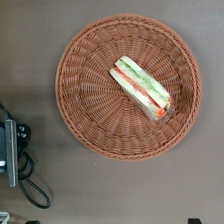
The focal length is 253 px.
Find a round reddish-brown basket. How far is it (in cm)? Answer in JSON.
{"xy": [90, 117], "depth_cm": 56.1}
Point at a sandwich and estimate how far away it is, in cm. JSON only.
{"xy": [142, 88], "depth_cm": 45.6}
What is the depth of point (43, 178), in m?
0.629
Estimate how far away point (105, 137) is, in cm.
56.5
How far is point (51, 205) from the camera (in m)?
0.654
